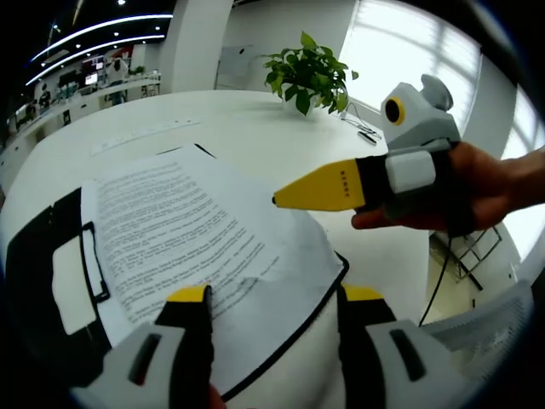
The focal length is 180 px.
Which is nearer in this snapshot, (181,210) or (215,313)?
(215,313)

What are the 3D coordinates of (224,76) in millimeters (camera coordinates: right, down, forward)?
(-929, -2370, 2610)

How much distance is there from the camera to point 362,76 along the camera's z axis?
1.598m

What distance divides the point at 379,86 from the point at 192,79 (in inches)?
100.82

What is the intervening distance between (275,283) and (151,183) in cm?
18.9

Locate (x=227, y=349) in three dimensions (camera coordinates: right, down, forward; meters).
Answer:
(-0.032, 0.098, 0.088)

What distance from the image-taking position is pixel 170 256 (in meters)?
0.130

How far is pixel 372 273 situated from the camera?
6.89 inches

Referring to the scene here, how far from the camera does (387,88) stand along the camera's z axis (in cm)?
148.9

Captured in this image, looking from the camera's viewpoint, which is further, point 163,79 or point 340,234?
point 163,79

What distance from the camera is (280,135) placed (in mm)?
428

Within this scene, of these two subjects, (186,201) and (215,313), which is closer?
(215,313)

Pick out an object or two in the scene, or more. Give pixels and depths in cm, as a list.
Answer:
- page (188, 221): 16.2 cm

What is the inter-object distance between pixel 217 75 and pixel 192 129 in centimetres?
337.6

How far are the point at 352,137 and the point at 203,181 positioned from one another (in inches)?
25.09

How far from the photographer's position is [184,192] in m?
0.191

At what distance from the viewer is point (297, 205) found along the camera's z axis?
109 millimetres

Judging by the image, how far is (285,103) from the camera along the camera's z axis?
635mm
